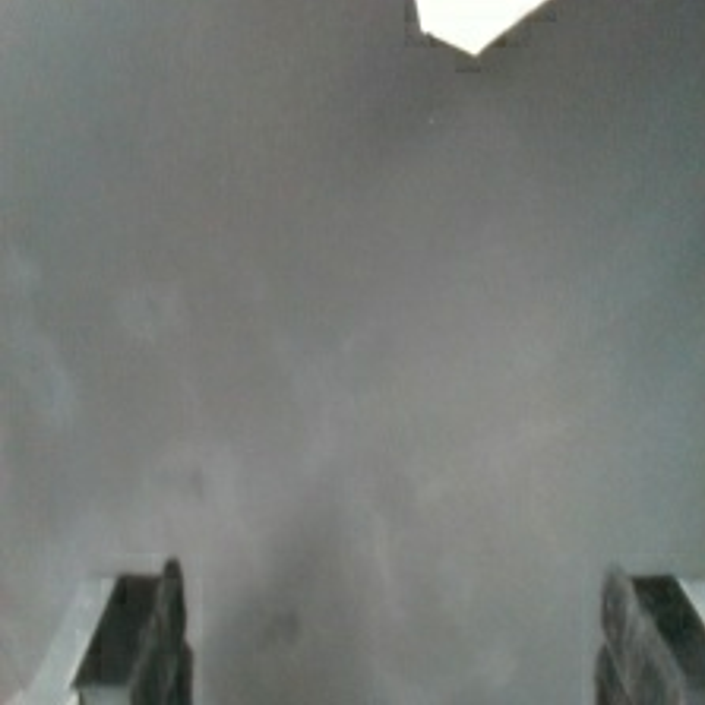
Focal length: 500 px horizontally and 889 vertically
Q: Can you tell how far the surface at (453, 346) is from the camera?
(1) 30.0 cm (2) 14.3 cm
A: 2
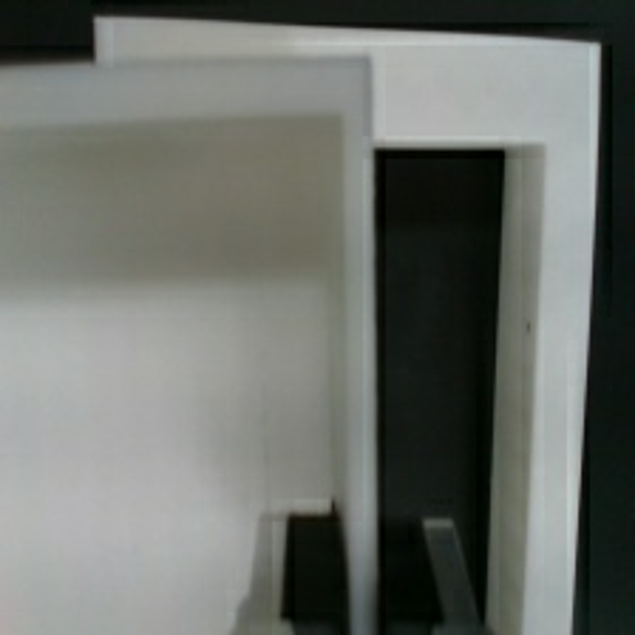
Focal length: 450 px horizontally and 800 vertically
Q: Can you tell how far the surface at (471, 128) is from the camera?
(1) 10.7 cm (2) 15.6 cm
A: 2
